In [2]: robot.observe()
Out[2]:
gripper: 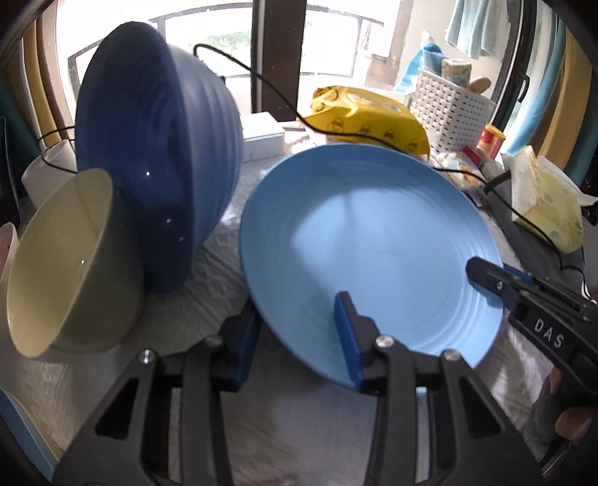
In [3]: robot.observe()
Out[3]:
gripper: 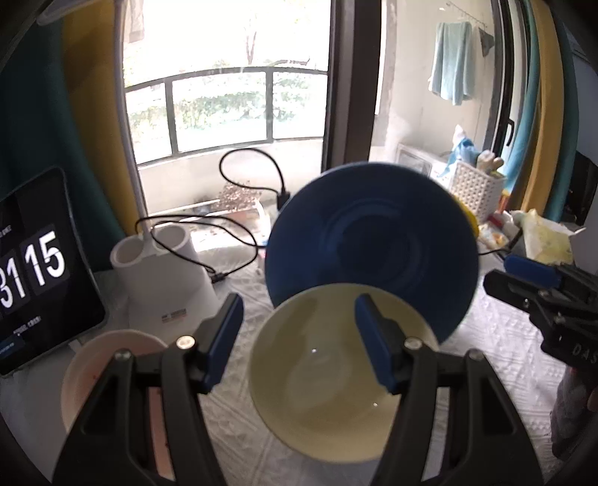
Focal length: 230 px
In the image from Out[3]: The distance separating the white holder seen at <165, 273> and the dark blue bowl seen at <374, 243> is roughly 202 millimetres.
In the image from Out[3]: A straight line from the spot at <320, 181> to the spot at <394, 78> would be 2246 millimetres long.
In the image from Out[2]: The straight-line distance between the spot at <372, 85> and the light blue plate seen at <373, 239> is 2022 millimetres.
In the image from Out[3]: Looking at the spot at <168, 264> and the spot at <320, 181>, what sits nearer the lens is the spot at <320, 181>.
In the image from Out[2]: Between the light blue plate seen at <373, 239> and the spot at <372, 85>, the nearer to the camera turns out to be the light blue plate seen at <373, 239>.
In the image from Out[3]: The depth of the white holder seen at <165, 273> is 187 millimetres.
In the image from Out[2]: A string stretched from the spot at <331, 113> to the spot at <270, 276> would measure 158 millimetres.
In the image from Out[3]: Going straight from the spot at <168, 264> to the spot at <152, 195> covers 1690 millimetres.
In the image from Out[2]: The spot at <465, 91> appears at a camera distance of 173 millimetres.
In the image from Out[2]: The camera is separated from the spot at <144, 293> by 117 millimetres.
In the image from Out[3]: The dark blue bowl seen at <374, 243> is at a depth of 214 millimetres.
